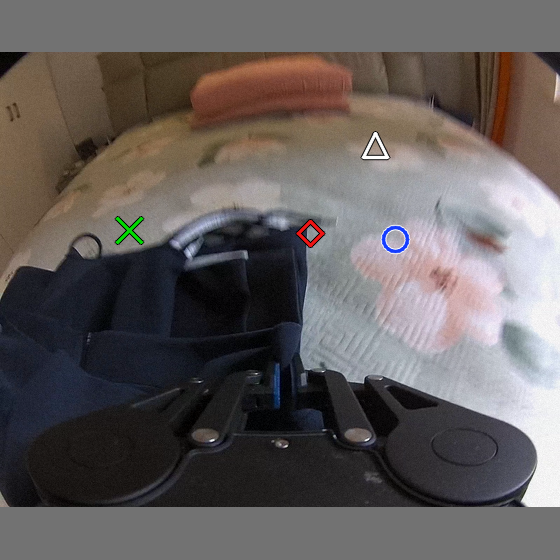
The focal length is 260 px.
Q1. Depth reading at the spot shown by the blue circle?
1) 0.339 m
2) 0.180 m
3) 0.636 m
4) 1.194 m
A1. 1

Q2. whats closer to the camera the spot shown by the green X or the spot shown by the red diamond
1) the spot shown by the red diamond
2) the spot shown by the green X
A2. 1

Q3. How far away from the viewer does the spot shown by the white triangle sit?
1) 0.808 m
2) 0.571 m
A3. 2

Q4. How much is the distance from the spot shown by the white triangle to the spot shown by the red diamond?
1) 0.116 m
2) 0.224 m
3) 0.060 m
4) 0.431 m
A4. 4

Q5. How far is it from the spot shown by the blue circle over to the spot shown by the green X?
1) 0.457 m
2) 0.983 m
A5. 1

